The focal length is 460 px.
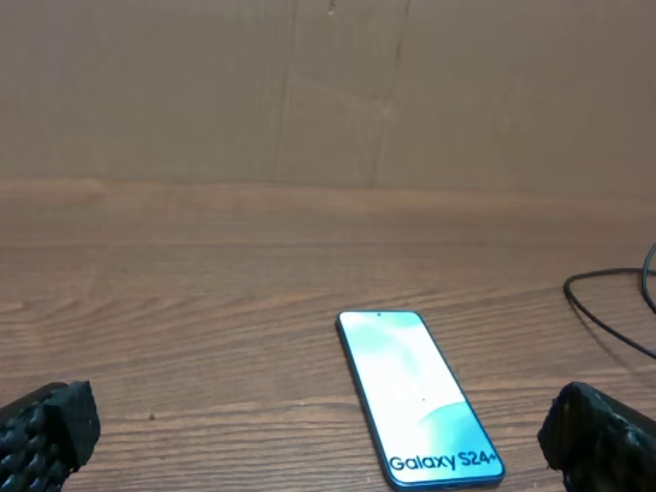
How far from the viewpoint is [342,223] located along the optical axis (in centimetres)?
55.6

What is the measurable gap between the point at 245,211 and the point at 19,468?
482mm

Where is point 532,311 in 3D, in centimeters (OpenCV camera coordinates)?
(19.7, 6.3, 45.6)

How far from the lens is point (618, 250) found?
2.012 feet

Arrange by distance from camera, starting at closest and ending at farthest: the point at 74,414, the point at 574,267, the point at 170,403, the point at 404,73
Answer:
the point at 74,414
the point at 170,403
the point at 574,267
the point at 404,73

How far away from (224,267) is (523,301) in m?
0.297

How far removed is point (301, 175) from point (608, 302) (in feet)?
1.294

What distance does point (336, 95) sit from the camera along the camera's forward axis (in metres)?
0.600

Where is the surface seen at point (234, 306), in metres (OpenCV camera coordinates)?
(-0.079, 0.051, 0.385)

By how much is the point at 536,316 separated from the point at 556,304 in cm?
4.2

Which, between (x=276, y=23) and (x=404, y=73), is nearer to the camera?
(x=276, y=23)

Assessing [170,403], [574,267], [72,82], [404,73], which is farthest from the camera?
[404,73]

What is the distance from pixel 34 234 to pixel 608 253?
0.666 metres

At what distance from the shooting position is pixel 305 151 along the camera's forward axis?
2.049 feet

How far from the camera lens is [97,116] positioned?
530 millimetres

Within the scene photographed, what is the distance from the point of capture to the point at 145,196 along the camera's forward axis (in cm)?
53.3

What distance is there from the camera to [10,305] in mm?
341

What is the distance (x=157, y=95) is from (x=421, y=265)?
0.365 meters

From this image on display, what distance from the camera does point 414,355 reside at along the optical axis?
360 millimetres

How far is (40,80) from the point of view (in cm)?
49.5

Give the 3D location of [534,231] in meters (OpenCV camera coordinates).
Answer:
(0.274, -0.019, 0.626)

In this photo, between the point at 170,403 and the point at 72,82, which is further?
the point at 72,82
